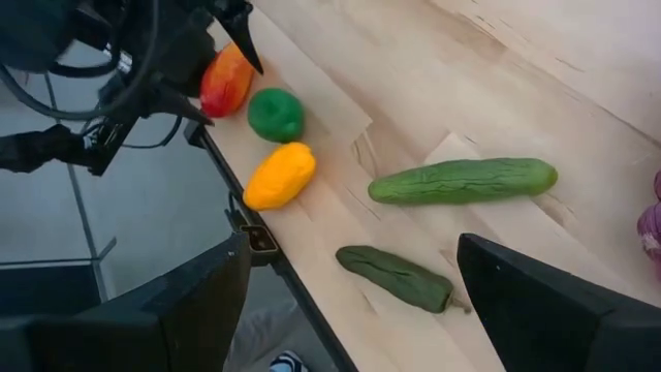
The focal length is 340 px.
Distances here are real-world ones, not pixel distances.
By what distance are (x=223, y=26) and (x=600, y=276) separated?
1.283ft

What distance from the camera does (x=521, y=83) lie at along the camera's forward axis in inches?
12.30

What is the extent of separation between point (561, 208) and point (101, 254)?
2730 millimetres

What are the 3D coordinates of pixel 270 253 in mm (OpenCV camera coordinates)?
(-71, 79, 406)

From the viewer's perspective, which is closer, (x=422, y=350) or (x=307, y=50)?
(x=422, y=350)

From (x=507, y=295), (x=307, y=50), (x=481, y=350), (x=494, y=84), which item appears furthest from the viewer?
(x=307, y=50)

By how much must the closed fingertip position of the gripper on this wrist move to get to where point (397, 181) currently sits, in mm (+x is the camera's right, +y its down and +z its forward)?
(57, -26, 223)

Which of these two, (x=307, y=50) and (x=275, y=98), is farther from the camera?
(x=307, y=50)

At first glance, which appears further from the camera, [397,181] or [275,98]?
[275,98]

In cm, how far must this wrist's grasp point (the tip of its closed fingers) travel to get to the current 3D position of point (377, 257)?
23.4

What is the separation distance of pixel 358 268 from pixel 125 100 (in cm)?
26.6

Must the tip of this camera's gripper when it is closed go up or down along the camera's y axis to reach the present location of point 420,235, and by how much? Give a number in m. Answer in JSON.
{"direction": "down", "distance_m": 0.029}

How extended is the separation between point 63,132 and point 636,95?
0.86m

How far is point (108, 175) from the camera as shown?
7.959 ft

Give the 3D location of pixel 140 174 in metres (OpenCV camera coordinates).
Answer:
(-1.239, -0.096, 2.197)

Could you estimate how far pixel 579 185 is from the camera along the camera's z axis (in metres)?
0.28

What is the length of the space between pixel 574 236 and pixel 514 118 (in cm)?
11.5

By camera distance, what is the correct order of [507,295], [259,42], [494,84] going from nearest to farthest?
[507,295], [494,84], [259,42]

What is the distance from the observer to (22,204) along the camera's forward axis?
2.53 m

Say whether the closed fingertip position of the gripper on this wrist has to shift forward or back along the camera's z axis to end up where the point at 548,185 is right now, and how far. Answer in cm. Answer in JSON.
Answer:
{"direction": "forward", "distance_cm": 15.3}

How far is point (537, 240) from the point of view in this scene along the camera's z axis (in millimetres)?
286

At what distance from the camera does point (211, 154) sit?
0.53 metres

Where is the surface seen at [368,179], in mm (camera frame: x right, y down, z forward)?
(45, -11, 380)

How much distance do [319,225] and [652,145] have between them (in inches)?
12.23

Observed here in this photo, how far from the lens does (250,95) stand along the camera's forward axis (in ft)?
1.65

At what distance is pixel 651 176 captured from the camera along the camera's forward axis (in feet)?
0.84

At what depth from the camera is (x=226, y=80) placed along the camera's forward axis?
0.47 m
